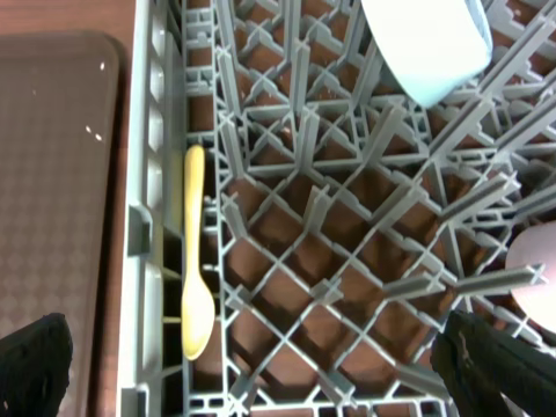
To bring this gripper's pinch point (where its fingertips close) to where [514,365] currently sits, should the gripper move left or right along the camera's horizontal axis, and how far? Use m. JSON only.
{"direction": "right", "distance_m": 0.052}

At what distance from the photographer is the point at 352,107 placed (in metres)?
0.318

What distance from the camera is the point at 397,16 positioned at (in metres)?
0.238

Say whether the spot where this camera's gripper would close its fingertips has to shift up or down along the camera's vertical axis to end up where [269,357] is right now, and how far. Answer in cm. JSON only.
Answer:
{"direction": "down", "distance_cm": 7.3}

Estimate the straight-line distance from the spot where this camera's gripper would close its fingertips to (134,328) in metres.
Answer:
0.120

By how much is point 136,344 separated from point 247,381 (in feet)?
0.340

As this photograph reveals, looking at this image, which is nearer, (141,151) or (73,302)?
(141,151)

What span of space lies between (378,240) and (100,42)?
31.6cm

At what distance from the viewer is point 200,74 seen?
331 mm

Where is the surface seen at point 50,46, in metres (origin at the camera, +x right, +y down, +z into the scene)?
(-0.227, -0.162, 0.355)

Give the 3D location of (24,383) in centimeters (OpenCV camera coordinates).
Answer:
(-5.2, 3.6, 7.2)

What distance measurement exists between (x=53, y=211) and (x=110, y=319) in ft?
0.351

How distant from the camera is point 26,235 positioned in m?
0.300

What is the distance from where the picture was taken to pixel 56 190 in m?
0.313

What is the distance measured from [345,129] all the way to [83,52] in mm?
266

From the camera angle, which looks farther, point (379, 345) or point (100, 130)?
point (100, 130)

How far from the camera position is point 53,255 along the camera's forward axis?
295 millimetres

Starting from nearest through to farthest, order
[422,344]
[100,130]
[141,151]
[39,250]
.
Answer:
[141,151], [422,344], [39,250], [100,130]

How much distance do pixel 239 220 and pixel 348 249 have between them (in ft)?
0.326

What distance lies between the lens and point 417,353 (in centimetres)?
26.8

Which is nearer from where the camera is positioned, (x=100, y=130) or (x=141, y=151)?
(x=141, y=151)

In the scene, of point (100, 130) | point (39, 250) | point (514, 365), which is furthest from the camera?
point (100, 130)

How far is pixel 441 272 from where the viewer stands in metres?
0.279

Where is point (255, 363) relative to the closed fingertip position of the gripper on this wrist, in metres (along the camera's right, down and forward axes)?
(-0.009, 0.079, 0.179)

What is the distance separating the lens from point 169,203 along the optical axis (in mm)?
260

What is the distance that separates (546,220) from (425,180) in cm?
8.7

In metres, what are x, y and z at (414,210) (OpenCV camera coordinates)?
(0.105, 0.001, 0.300)
